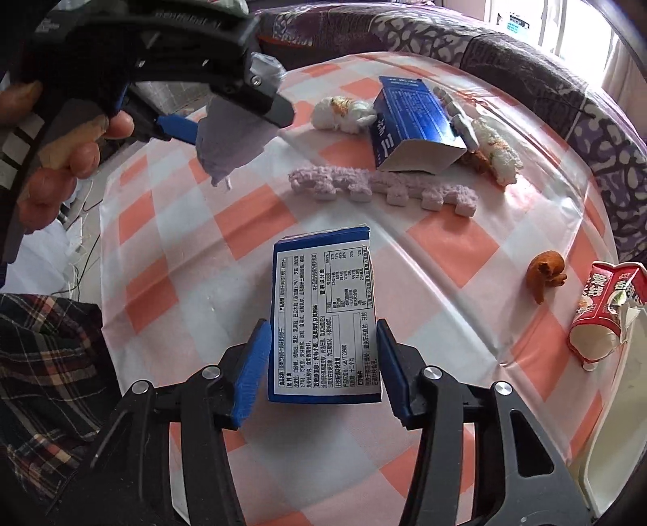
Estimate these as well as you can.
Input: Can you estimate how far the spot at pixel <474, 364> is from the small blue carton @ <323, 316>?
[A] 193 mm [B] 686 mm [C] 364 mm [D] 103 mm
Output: [D] 103 mm
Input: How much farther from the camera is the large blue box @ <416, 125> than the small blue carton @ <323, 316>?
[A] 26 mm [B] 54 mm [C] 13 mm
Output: [B] 54 mm
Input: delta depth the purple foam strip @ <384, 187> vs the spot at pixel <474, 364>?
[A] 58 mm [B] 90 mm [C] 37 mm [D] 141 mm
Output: [A] 58 mm
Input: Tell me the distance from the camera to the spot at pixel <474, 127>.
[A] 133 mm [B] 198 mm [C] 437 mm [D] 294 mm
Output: [B] 198 mm
